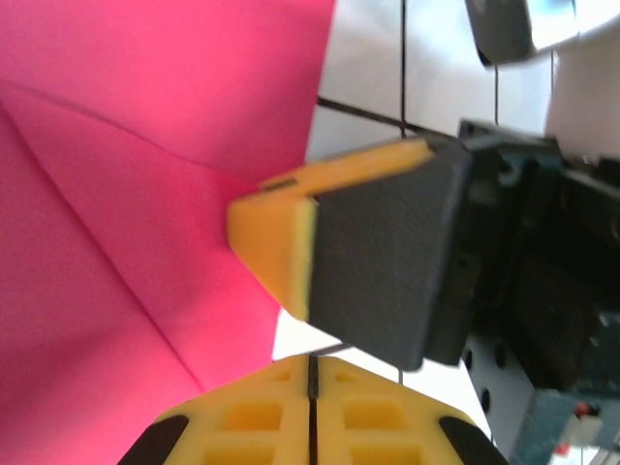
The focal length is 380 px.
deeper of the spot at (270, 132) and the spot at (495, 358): the spot at (270, 132)
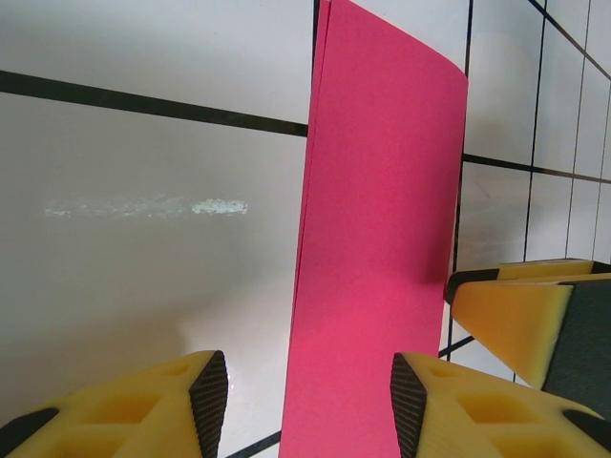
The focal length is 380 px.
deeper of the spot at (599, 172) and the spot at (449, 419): the spot at (599, 172)
